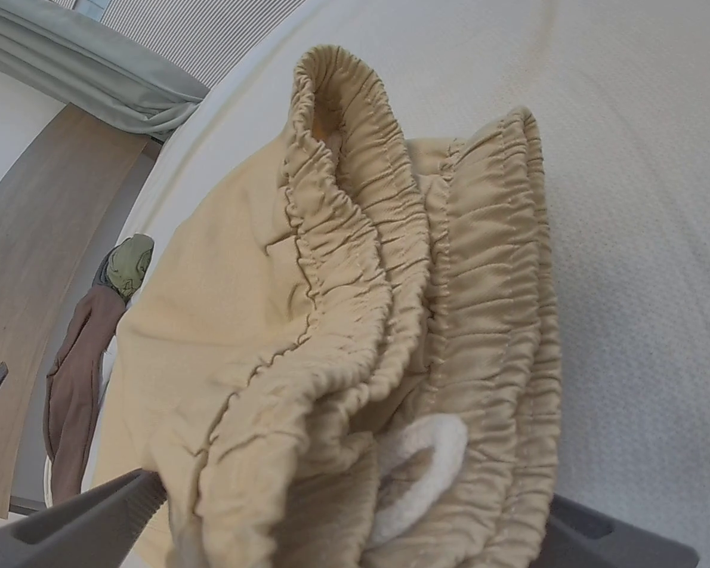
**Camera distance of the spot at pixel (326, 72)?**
Around 89 mm.

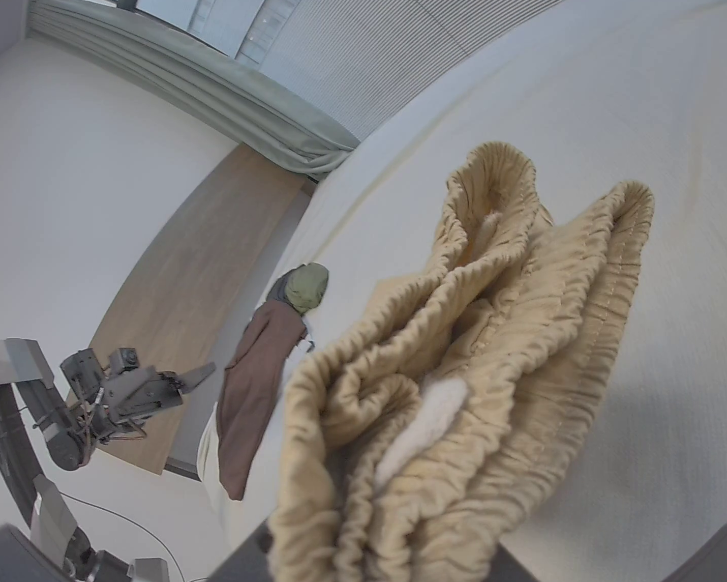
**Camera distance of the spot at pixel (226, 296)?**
Around 946 mm.

